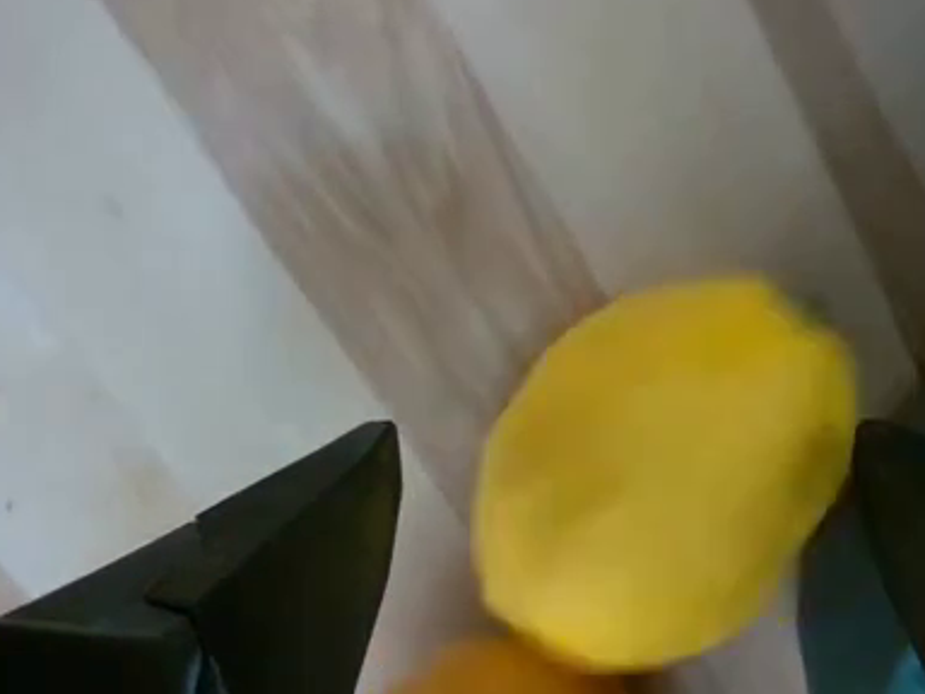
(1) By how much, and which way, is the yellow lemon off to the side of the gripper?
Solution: right by 0.2 in
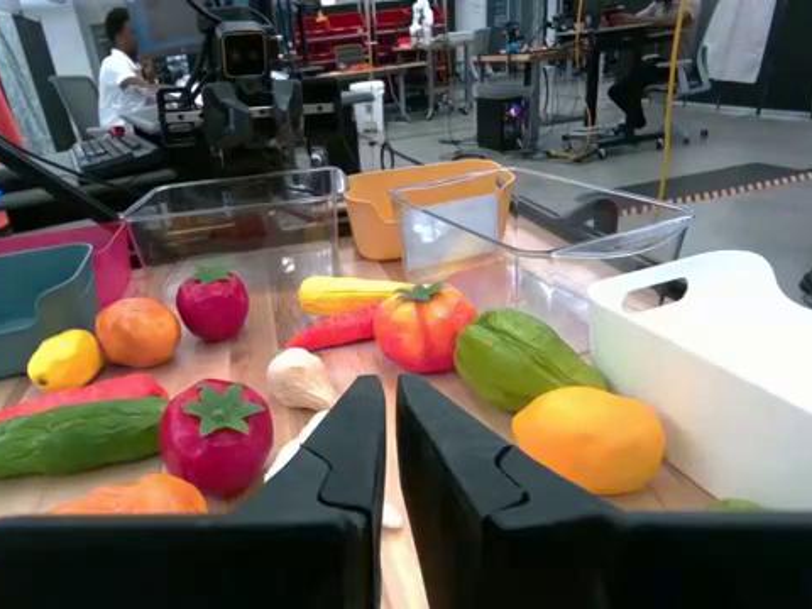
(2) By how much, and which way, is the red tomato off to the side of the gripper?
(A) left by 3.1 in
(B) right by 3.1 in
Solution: A
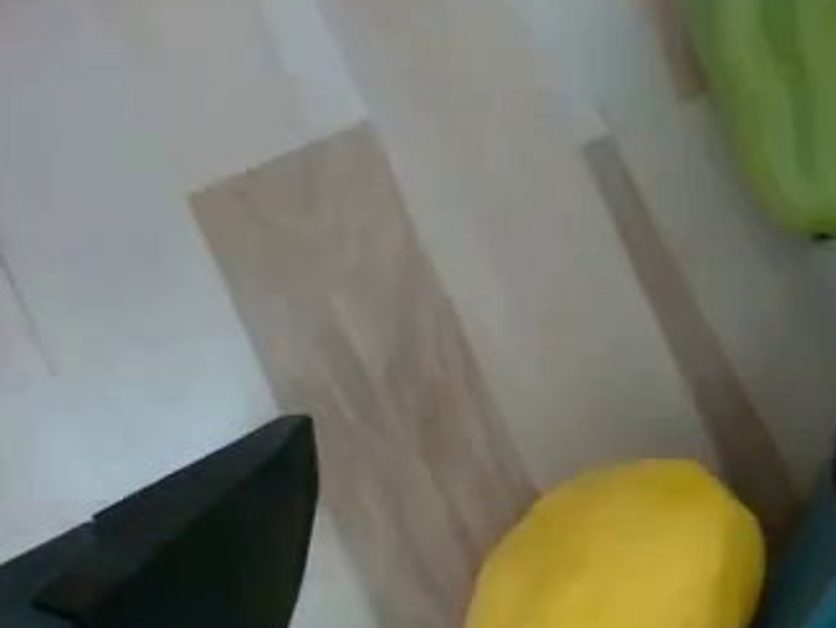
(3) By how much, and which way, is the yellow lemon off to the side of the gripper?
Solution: right by 0.4 in
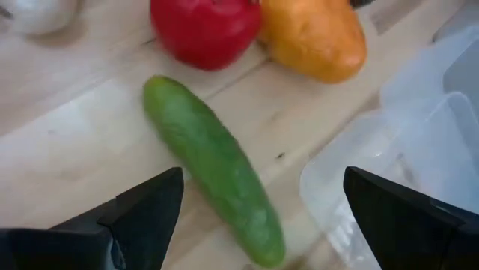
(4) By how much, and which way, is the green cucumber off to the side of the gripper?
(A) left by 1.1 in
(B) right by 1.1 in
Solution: A
